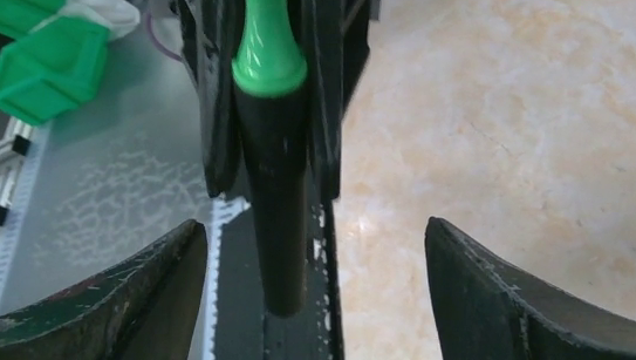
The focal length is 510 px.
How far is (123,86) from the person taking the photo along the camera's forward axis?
73.5 cm

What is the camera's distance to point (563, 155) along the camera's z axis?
0.381 meters

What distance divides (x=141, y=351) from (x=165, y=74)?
650 millimetres

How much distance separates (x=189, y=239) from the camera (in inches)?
4.98

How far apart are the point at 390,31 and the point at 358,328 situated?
0.998 feet

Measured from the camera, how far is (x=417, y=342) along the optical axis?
37.7 centimetres

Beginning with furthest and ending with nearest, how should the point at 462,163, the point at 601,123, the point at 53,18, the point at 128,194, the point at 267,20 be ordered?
the point at 53,18, the point at 128,194, the point at 462,163, the point at 601,123, the point at 267,20

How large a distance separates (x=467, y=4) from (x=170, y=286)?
0.465 m

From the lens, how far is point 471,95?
444mm

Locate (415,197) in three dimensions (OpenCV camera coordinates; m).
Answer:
(0.082, 0.015, 0.429)

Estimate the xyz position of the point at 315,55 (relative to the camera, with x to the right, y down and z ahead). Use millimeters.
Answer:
(-1, -28, 113)

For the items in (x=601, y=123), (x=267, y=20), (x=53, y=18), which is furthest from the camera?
(x=53, y=18)

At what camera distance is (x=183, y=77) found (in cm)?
67.0

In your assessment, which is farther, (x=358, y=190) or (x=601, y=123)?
(x=358, y=190)

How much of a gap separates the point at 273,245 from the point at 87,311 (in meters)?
0.057

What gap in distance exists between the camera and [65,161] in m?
0.725

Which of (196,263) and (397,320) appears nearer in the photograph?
(196,263)

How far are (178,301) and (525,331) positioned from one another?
7.6cm

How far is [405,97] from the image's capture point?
481mm

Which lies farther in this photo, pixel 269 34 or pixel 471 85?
pixel 471 85

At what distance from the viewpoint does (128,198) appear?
2.018ft

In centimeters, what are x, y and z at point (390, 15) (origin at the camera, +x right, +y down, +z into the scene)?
(7.8, -17.7, 53.7)

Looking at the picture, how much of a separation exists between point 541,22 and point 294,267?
40.0 centimetres
